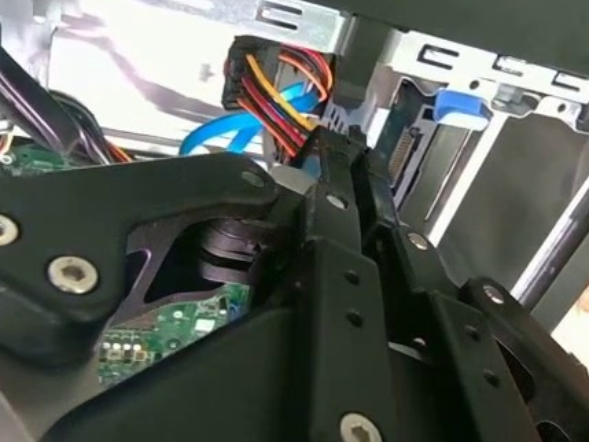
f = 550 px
Question: Camera-wise, the point at 216,254 or the point at 494,249, which is closer? Tell me briefly.
Answer: Should be the point at 216,254.

Question: For this image, determine the depth of the point at 348,194. Tell me briefly.
Answer: Somewhere near 13.0 centimeters.

Question: Please estimate how far the point at 348,194 lies from the point at 216,254. Tell me briefly.
Answer: Straight line: 3.6 centimeters.

